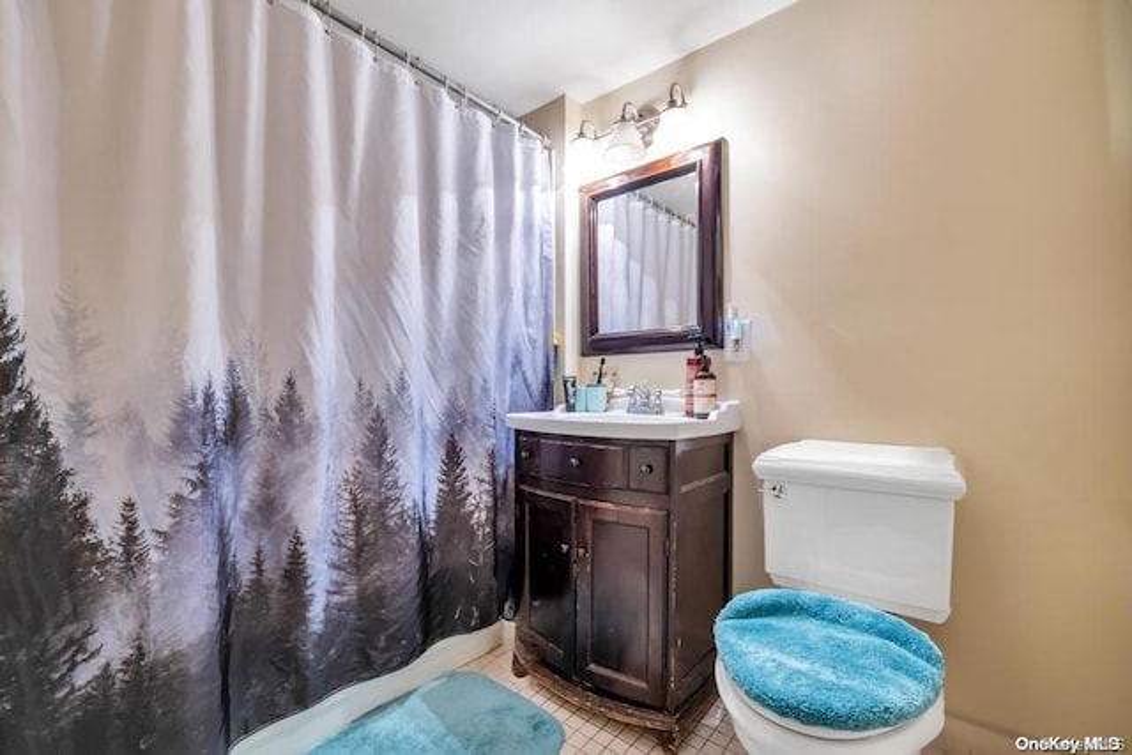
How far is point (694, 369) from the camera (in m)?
1.491
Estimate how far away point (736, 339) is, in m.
1.516
